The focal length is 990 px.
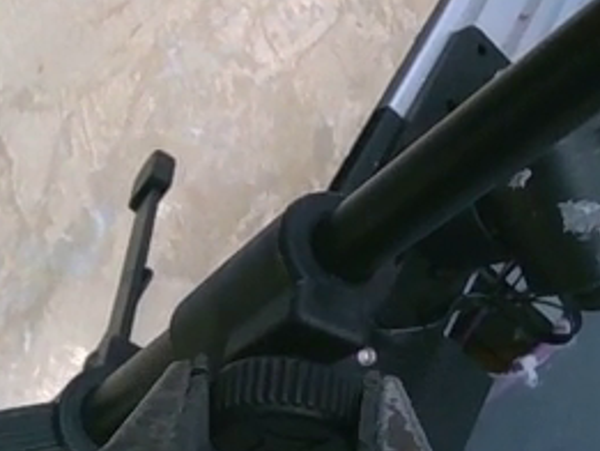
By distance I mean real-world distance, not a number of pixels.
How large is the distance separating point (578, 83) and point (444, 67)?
0.403 meters

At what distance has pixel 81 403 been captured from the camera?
0.192 metres

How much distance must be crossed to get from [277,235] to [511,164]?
36 millimetres

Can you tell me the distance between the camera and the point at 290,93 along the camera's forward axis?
18.03 inches

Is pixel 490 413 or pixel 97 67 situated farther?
pixel 490 413

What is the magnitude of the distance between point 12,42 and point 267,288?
28.4 cm

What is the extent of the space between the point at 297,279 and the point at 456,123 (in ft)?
0.107

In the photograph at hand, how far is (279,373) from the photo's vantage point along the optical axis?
136 mm

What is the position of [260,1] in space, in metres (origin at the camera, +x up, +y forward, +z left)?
(0.103, 0.456, 0.018)

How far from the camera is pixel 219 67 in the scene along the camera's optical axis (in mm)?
439

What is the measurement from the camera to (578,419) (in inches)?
20.37

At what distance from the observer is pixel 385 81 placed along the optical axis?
1.605 feet

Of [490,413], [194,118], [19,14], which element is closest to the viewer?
[19,14]

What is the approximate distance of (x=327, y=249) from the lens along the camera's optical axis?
0.134 m

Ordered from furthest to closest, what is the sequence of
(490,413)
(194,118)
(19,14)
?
(490,413), (194,118), (19,14)

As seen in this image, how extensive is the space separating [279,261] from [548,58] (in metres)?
0.049

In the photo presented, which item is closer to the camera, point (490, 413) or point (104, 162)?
point (104, 162)

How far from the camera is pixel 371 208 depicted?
12.8 cm

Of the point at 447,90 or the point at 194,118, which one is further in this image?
the point at 447,90

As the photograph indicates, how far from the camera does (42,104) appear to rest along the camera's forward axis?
39.3 centimetres

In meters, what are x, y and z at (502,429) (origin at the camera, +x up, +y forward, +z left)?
(-0.101, 0.489, -0.101)

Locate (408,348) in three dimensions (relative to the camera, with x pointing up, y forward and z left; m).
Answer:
(-0.057, 0.461, -0.051)

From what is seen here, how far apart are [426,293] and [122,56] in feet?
0.566
